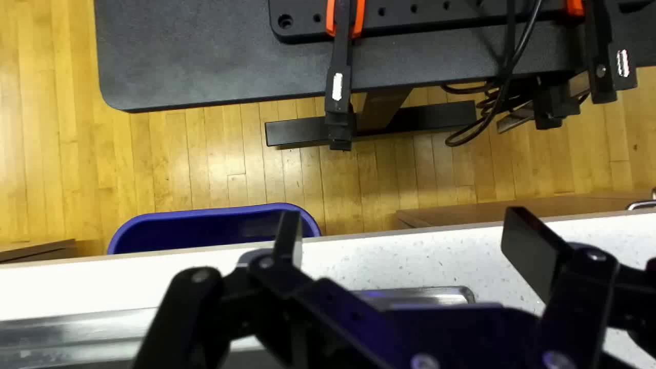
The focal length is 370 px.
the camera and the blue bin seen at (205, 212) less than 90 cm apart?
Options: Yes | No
Yes
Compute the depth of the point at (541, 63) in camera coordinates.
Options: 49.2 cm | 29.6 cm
29.6 cm
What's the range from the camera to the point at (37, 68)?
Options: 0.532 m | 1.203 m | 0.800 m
1.203 m
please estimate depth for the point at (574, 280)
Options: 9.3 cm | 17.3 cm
9.3 cm
